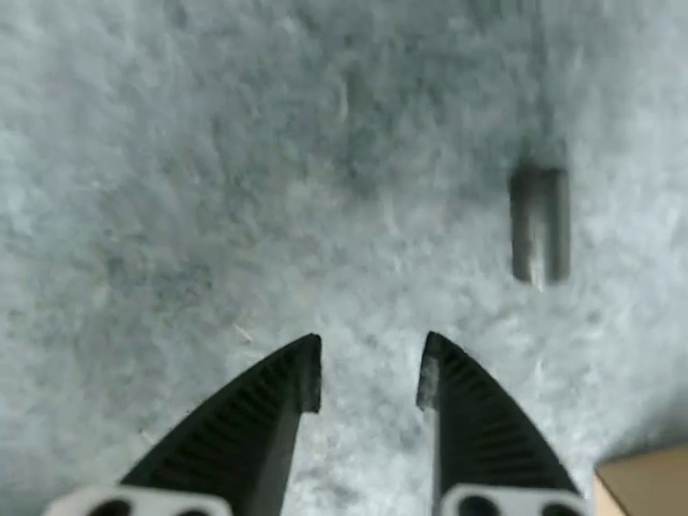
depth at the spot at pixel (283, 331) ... 163 millimeters
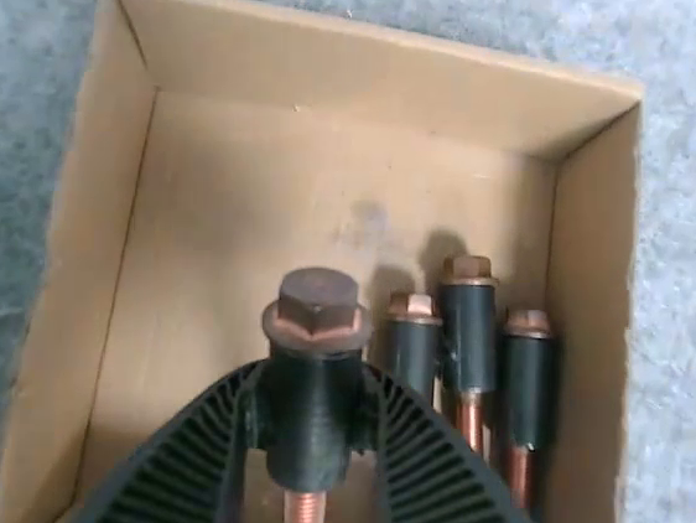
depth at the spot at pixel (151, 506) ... 80 millimeters
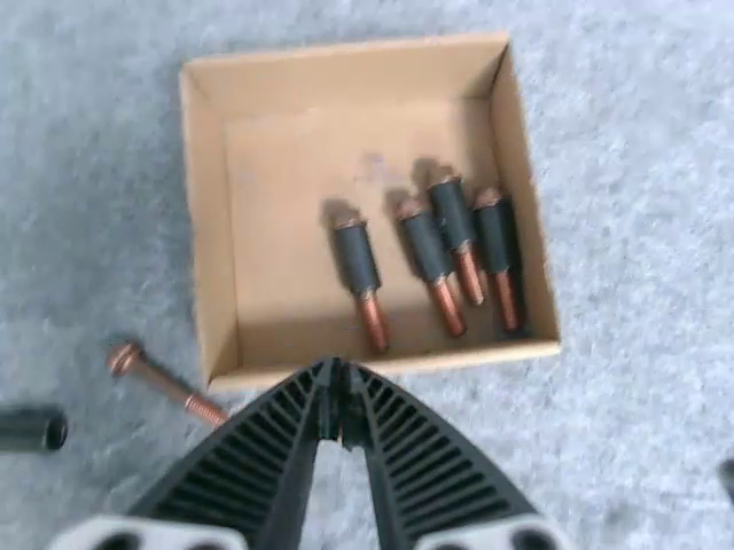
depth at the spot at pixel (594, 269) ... 276 millimeters
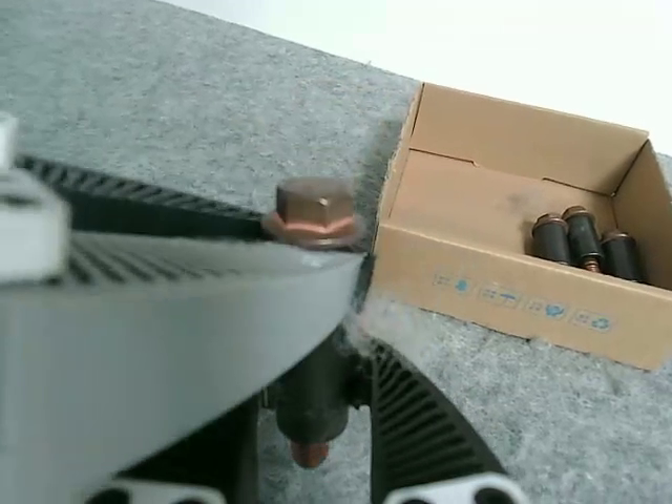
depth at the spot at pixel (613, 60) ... 371 millimeters
